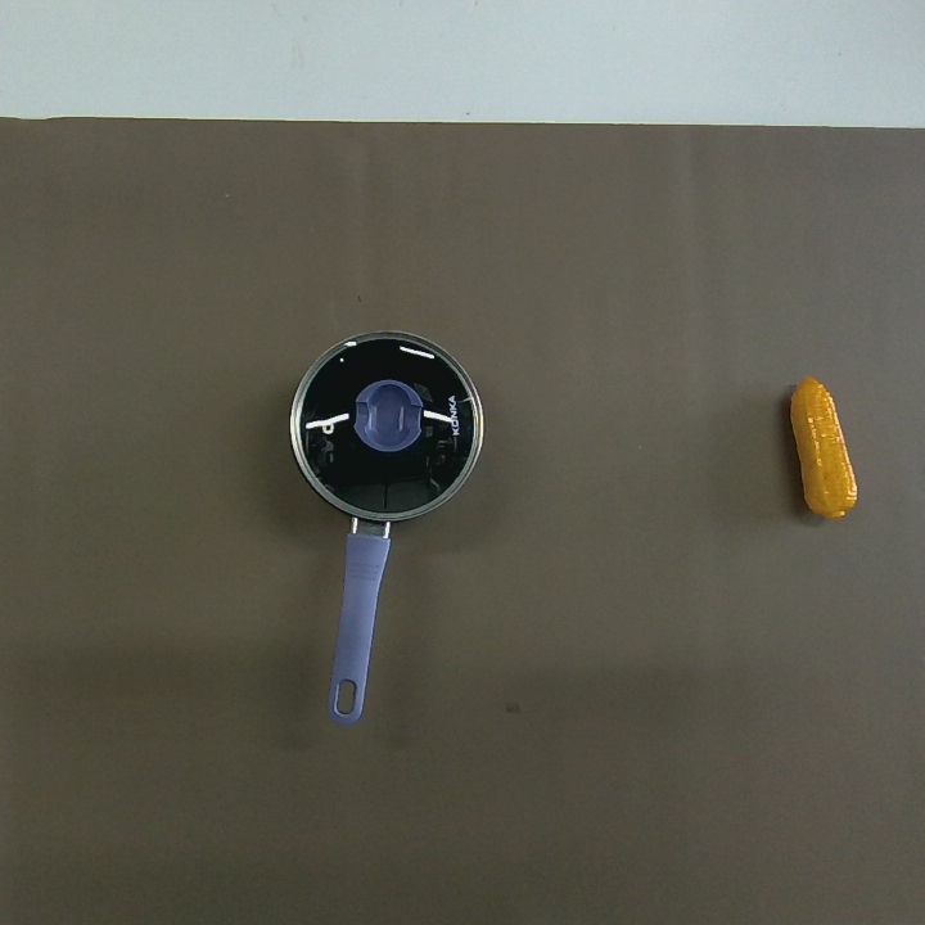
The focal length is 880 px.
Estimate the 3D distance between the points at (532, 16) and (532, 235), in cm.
25.4
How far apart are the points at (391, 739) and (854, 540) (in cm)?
50.4
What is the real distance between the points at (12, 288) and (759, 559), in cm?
79.9
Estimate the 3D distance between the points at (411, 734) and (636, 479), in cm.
33.6
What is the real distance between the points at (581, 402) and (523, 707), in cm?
30.7
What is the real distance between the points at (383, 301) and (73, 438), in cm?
34.3
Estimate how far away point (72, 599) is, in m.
0.86
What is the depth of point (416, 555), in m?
0.87
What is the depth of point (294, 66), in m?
0.94
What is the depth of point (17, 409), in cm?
88.4
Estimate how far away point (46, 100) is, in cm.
93.1
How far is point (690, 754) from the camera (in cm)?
84.9
